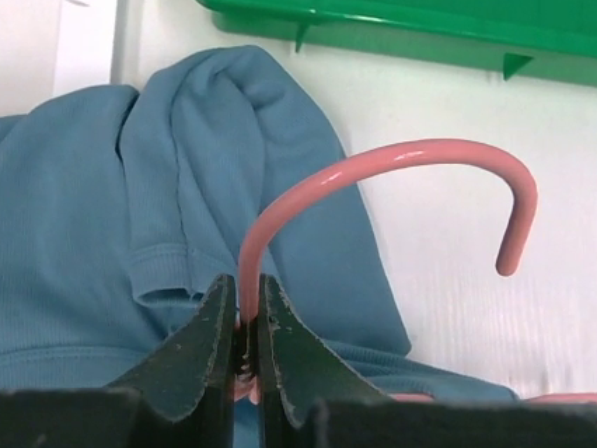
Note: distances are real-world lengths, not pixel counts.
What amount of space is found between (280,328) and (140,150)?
166 millimetres

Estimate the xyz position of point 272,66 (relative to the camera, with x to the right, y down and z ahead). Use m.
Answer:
(-0.014, -0.082, 0.285)

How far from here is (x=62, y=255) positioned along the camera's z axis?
241mm

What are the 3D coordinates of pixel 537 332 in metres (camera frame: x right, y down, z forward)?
(0.136, 0.062, 0.322)

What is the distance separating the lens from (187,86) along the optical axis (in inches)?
10.69

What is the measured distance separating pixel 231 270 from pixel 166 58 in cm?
13.1

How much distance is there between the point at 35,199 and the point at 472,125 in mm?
244

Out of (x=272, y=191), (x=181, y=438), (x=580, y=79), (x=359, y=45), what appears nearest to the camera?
(x=181, y=438)

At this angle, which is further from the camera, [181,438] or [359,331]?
[359,331]

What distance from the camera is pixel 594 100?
34.7 centimetres

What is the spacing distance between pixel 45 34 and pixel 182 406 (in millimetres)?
287

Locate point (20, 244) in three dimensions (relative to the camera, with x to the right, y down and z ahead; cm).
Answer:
(-12.6, 0.9, 23.9)

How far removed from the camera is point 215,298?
0.124 metres

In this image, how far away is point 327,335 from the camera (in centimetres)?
27.7

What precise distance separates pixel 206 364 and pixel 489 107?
0.961ft

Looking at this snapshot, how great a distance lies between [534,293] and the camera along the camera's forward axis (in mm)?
325

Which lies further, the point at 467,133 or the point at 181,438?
the point at 467,133

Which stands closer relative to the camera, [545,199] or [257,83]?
[257,83]

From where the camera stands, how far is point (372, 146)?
1.042 ft

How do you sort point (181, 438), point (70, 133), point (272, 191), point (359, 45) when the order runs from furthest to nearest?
point (359, 45), point (272, 191), point (70, 133), point (181, 438)

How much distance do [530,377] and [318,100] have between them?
0.197 meters

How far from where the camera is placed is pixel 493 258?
322mm

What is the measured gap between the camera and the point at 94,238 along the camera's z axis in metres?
0.238
